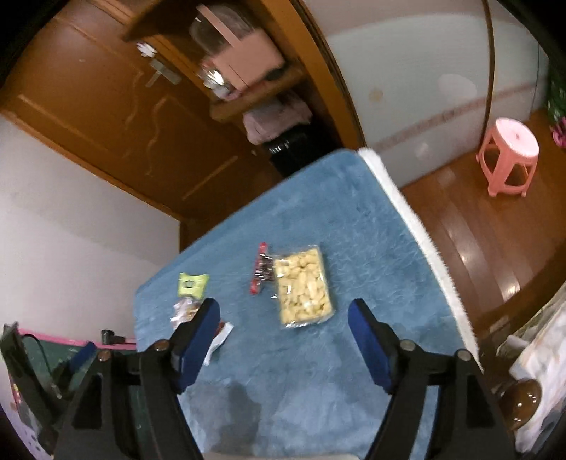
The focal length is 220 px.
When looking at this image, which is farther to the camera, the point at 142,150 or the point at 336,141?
the point at 142,150

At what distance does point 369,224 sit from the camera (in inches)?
10.63

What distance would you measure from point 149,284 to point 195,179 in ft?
3.476

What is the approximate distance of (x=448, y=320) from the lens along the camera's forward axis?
18.2cm

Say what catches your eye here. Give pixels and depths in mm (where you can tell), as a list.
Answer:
- red packet [261,269]: 310 mm
- pink plastic stool [508,155]

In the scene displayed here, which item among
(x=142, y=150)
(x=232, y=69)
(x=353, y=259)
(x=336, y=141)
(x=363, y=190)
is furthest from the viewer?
(x=142, y=150)

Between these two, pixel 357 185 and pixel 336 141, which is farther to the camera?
pixel 336 141

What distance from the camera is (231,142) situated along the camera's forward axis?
120.4 cm

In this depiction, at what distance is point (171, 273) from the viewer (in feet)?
1.462

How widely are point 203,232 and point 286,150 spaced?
95.8cm

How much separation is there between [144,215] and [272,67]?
1.278 meters

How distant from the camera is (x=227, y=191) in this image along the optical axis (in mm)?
1539

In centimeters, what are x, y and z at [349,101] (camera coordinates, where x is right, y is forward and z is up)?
(18.7, 49.4, 40.3)

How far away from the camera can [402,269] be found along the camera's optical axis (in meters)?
0.231

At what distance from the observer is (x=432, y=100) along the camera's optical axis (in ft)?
1.637

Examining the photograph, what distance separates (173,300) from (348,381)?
376 mm

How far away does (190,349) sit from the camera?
2.98 inches

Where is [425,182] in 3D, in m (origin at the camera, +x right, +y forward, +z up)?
(0.710, 0.878, 0.307)
